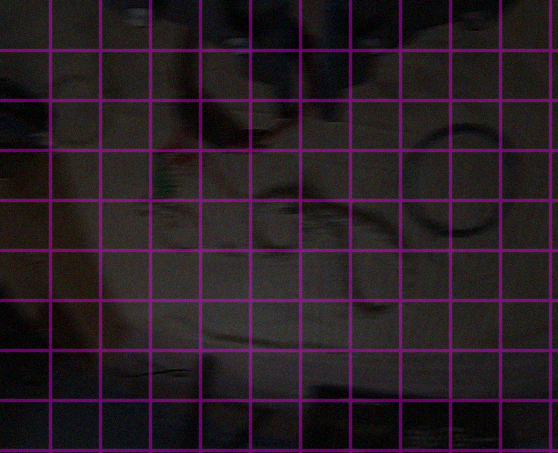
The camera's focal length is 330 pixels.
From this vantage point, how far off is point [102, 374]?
0.556 m
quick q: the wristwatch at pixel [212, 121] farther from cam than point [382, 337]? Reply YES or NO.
NO
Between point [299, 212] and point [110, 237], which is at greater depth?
point [110, 237]
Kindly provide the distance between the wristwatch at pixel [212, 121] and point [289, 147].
0.083 m
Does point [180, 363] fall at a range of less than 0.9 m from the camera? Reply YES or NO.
YES
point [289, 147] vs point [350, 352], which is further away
point [350, 352]
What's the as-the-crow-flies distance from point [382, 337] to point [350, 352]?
0.035 m
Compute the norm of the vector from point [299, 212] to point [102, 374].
0.610 m
